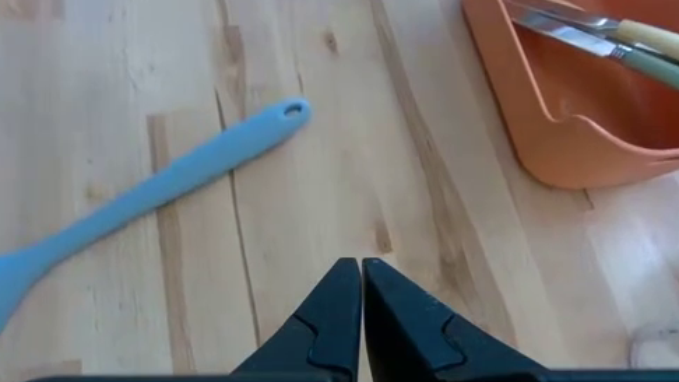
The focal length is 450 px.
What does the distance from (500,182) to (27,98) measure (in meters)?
0.300

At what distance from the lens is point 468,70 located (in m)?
0.335

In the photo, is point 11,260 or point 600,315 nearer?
point 11,260

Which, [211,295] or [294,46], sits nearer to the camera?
[211,295]

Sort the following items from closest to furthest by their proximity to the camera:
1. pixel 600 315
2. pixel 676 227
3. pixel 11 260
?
pixel 11 260 → pixel 600 315 → pixel 676 227

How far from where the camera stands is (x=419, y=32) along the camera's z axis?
342mm

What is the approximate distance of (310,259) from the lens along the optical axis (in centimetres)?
26.2

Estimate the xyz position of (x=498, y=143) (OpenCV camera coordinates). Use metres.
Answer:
(0.108, -0.032, 0.315)

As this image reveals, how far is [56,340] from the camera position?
223mm

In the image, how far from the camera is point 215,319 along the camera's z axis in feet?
0.788

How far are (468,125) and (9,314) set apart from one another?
0.293m

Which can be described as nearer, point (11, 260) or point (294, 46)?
point (11, 260)

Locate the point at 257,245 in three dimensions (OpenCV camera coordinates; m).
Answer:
(-0.047, 0.031, 0.260)

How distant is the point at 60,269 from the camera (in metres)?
0.236

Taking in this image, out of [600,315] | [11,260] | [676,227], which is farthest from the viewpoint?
[676,227]

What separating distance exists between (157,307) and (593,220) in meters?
0.276

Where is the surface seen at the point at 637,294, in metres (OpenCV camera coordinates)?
(0.188, 0.065, 0.289)

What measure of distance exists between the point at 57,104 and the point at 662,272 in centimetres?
39.5

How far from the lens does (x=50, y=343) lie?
222 mm

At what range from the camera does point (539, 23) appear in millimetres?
321

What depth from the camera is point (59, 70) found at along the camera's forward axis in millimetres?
280

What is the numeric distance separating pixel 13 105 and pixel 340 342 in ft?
0.945

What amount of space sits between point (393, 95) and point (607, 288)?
18.4 cm
